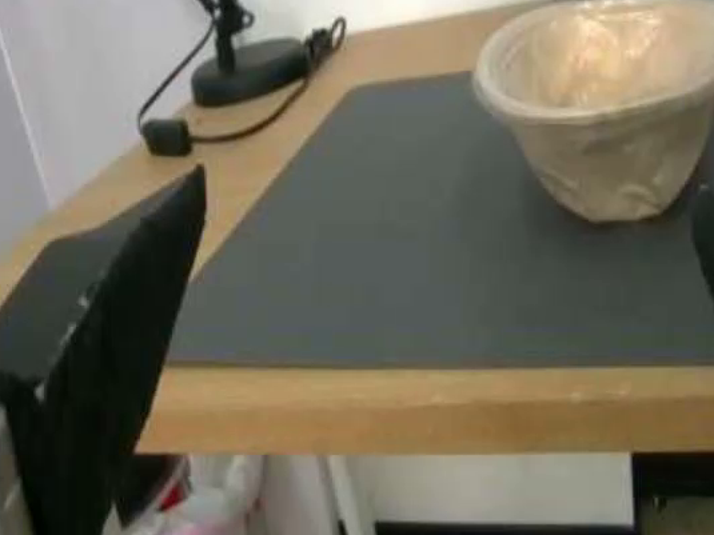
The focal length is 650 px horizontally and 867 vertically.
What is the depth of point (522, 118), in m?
0.311
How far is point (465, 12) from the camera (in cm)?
87.0
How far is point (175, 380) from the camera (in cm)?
34.7
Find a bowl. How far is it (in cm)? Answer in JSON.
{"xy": [625, 131], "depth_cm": 29.9}
